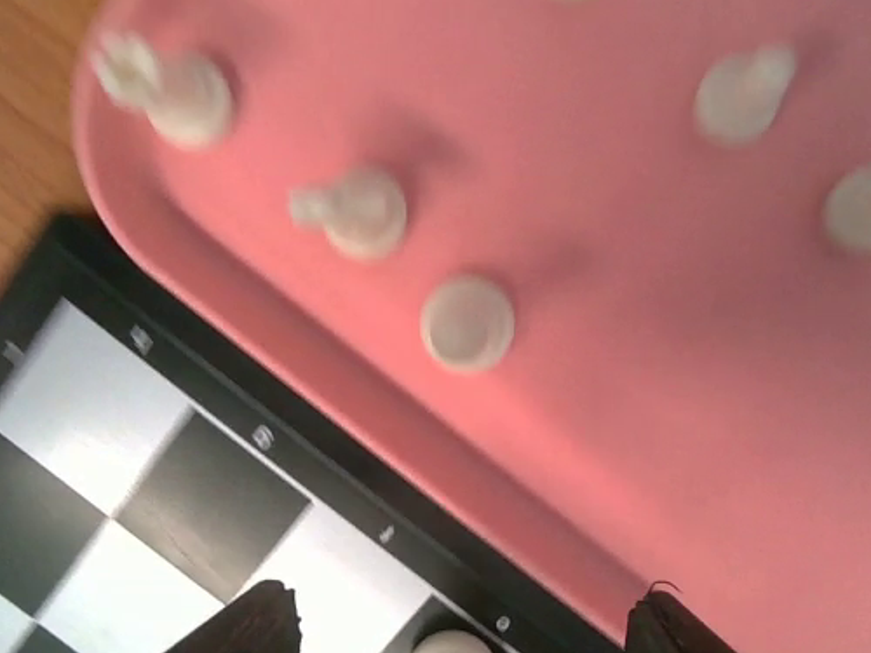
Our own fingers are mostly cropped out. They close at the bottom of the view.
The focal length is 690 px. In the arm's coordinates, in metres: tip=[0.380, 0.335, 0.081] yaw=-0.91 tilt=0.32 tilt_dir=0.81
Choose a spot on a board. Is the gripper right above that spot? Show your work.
Board: at (114, 472)
Going straight down, the gripper lands at: (481, 516)
Offset right in the image ≈ -0.077 m
Offset up in the image ≈ 0.008 m
Image right, in the arm's axes = (cos(yaw), sin(yaw)) = (cos(-0.91), sin(-0.91)) = (0.614, -0.790)
Image up, in the arm's axes = (-sin(yaw), cos(yaw)) = (0.790, 0.614)
Move = offset right × image right + offset up × image up = -0.077 × (0.614, -0.790) + 0.008 × (0.790, 0.614) = (-0.041, 0.066) m
New position = tip + move = (0.380, 0.335) + (-0.041, 0.066) = (0.339, 0.401) m
Length of the move = √((-0.041)² + 0.066²) = 0.078 m
Lined up (within 0.02 m)? 0.078 ≥ 0.02, so no
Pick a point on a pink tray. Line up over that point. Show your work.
Pink tray: at (741, 411)
Going straight down, the gripper lands at: (481, 516)
Offset right in the image ≈ 0.056 m
Offset up in the image ≈ 0.021 m
Image right, in the arm's axes = (cos(yaw), sin(yaw)) = (cos(-0.91), sin(-0.91)) = (0.614, -0.790)
Image up, in the arm's axes = (-sin(yaw), cos(yaw)) = (0.790, 0.614)
Move = offset right × image right + offset up × image up = 0.056 × (0.614, -0.790) + 0.021 × (0.790, 0.614) = (0.051, -0.031) m
New position = tip + move = (0.380, 0.335) + (0.051, -0.031) = (0.431, 0.304) m
Length of the move = √(0.051² + (-0.031)²) = 0.060 m
Lined up before moving (within 0.02 m)? 0.060 ≥ 0.02, so no
